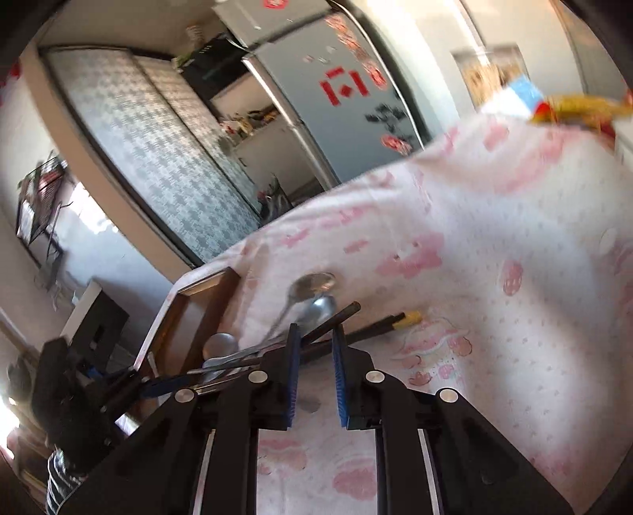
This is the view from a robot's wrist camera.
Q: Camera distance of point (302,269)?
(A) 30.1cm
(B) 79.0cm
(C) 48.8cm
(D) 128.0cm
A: A
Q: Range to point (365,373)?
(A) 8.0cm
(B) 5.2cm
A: A
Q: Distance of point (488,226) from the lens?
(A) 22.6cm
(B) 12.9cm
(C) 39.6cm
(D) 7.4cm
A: B
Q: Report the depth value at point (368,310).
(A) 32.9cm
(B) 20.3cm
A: B
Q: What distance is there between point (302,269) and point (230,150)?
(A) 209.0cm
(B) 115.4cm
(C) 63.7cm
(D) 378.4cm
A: A
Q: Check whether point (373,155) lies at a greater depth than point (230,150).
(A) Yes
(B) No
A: B
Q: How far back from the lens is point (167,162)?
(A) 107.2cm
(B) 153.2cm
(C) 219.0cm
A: A
